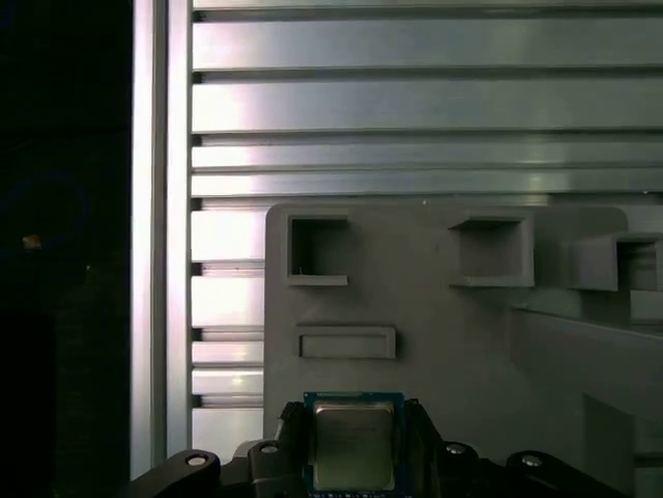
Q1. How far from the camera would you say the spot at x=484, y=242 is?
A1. Approximately 9.6 inches.

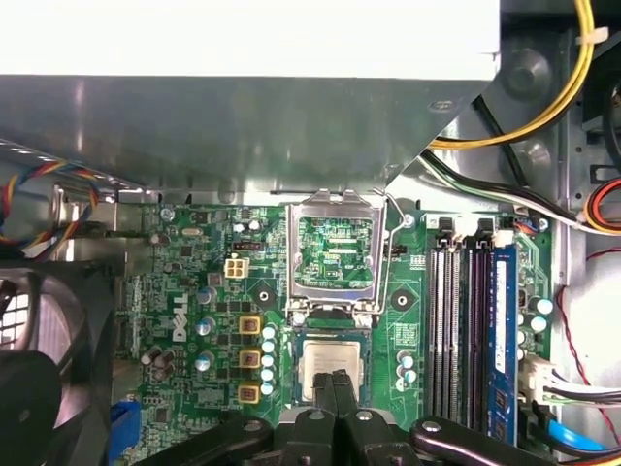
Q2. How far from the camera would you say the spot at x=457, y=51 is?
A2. Approximately 2.8 inches.

